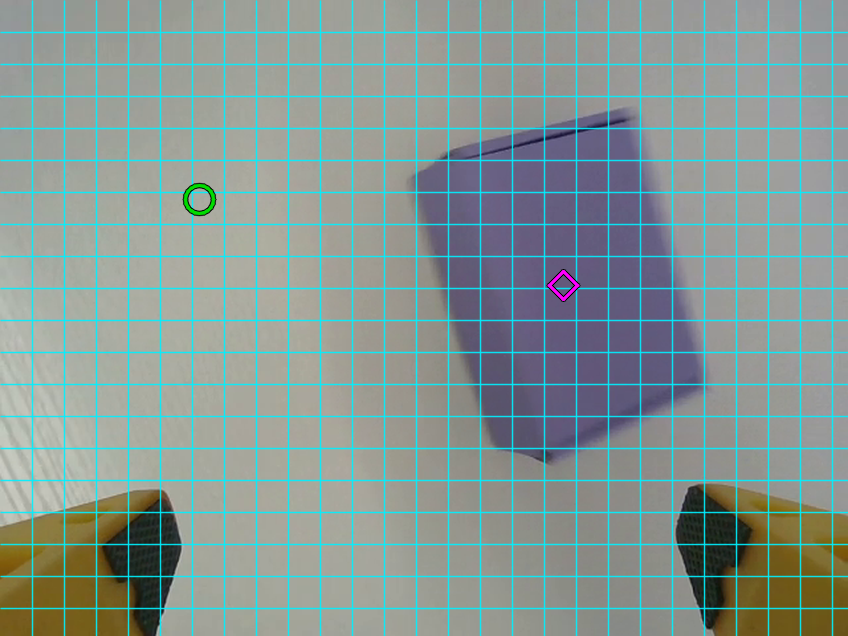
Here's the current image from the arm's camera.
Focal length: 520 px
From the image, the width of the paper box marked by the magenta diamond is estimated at 106 mm.
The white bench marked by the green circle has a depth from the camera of 229 mm.
